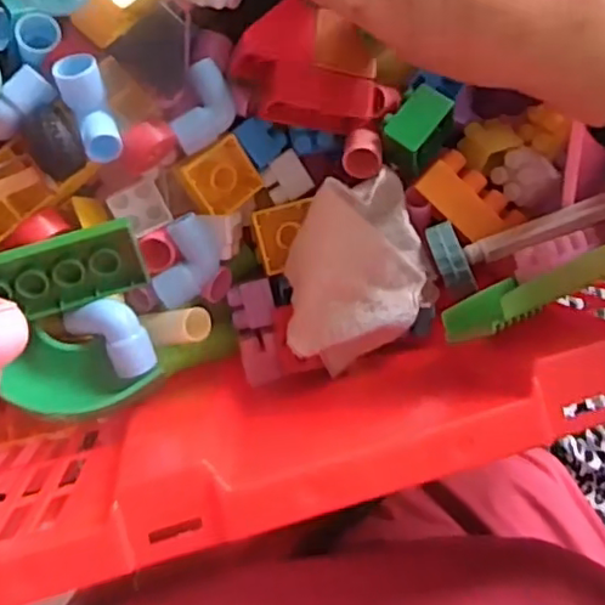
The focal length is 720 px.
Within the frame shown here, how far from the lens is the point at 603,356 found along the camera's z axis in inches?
10.39

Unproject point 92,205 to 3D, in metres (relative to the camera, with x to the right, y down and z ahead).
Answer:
(-0.098, -0.045, 0.338)

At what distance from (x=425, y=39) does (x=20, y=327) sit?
19.9 cm

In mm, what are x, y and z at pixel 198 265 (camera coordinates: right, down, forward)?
(-49, -18, 346)

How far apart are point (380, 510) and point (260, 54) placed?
9.99 inches

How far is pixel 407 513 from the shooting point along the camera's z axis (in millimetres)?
412

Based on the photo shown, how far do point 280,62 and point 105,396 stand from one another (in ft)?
0.55

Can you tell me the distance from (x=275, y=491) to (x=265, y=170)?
6.62 inches

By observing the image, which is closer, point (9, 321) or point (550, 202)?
point (9, 321)

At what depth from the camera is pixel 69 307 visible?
330 millimetres

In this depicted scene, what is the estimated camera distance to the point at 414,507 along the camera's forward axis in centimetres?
41.3

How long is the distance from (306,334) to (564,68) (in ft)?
0.50

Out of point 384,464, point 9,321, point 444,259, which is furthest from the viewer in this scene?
point 444,259

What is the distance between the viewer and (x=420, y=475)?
264 millimetres

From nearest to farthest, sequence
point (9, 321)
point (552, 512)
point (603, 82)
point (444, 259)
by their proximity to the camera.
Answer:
point (603, 82)
point (9, 321)
point (444, 259)
point (552, 512)

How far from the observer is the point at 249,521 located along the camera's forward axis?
0.26 metres

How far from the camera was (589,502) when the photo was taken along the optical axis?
48.0cm

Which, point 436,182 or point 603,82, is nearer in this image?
point 603,82

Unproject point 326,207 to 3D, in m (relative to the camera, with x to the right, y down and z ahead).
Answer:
(0.010, -0.042, 0.314)

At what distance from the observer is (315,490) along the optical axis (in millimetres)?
260

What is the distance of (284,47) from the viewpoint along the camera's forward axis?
321 millimetres

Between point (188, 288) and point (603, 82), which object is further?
point (188, 288)

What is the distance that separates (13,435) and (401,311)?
0.18 m
